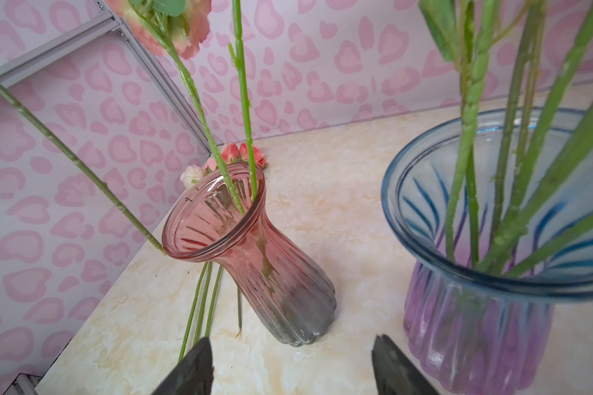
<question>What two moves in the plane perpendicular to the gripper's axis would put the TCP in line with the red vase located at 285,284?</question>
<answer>0.4 centimeters left and 8.3 centimeters down</answer>
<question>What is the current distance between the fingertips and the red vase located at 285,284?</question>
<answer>15.0 centimeters</answer>
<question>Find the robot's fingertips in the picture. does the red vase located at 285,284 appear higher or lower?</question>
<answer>higher</answer>
